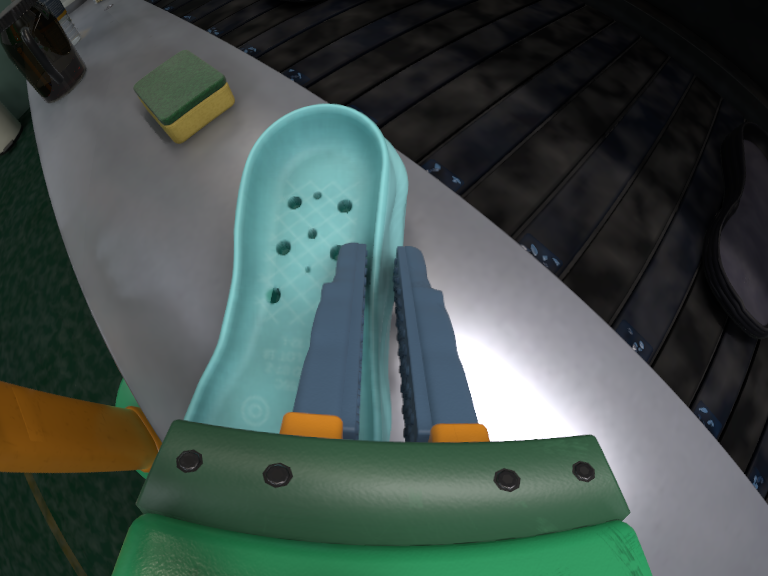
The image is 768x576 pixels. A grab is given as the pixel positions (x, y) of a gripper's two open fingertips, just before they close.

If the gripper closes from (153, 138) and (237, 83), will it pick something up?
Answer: Yes

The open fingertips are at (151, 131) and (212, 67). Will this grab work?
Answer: Yes

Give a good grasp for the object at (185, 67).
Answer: [[147, 130], [227, 76]]

